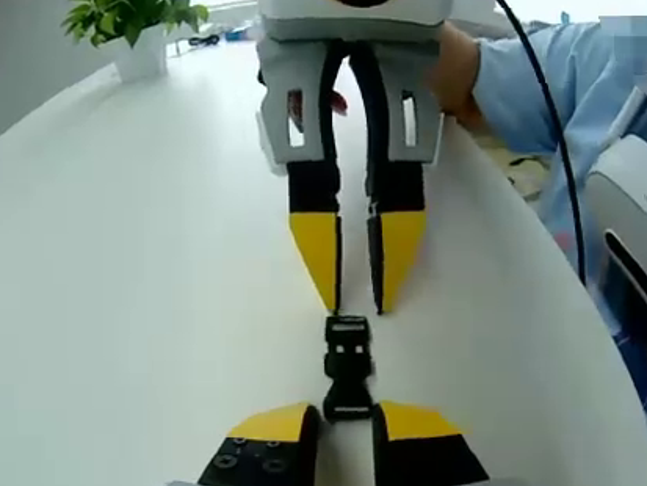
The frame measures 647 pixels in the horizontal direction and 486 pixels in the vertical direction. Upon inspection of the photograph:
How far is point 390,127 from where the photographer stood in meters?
0.150

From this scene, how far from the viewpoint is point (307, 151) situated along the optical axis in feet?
0.495

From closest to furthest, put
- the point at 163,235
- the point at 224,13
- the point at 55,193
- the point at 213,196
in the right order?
the point at 163,235 → the point at 213,196 → the point at 55,193 → the point at 224,13

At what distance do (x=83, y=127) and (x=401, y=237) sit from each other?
571 mm

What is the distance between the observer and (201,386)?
0.140 metres

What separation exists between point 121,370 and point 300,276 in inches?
4.54

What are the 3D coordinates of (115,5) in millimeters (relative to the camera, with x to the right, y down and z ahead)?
(-450, -510, 469)

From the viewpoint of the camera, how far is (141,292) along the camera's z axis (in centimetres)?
18.3

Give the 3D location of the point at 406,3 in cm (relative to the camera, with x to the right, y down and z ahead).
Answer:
(3.1, -9.2, 10.1)

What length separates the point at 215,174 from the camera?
0.279m

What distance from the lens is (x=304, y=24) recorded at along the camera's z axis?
0.380 ft

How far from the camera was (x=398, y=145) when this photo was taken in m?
0.151

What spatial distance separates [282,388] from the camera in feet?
0.462

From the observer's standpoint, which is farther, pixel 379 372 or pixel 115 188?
pixel 115 188

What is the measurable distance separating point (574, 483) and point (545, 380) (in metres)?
0.059

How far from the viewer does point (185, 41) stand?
37.60 inches

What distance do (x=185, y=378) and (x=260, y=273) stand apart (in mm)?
76

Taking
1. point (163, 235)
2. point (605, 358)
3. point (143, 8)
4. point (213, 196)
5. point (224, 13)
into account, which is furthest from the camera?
point (224, 13)

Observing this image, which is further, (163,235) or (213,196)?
(213,196)

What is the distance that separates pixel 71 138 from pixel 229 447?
0.562 metres

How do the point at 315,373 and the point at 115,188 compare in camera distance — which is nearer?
the point at 315,373

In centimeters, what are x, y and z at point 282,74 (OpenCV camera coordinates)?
(-2.0, -8.1, 14.4)

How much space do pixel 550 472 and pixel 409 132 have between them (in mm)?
178
